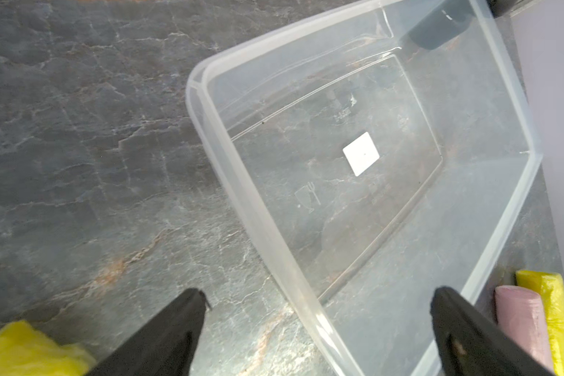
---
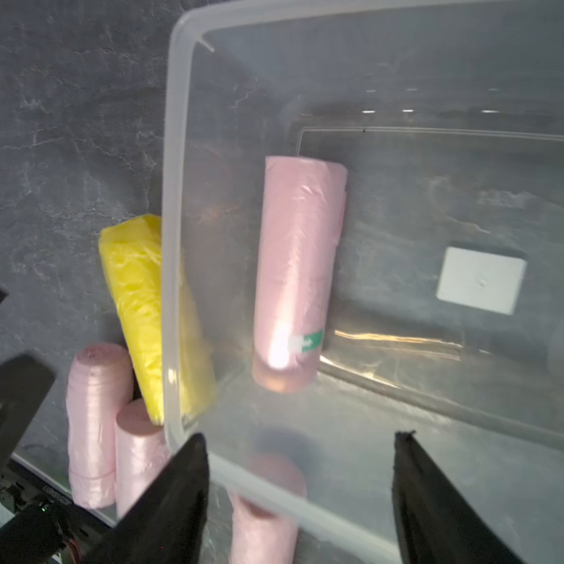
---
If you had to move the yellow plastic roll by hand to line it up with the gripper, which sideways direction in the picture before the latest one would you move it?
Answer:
left
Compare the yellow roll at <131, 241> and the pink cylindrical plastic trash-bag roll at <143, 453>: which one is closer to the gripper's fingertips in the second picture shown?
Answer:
yellow roll
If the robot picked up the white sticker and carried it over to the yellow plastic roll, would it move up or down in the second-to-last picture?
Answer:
down
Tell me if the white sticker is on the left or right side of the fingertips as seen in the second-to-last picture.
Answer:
right
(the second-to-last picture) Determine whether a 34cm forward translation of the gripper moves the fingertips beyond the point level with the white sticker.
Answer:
Yep
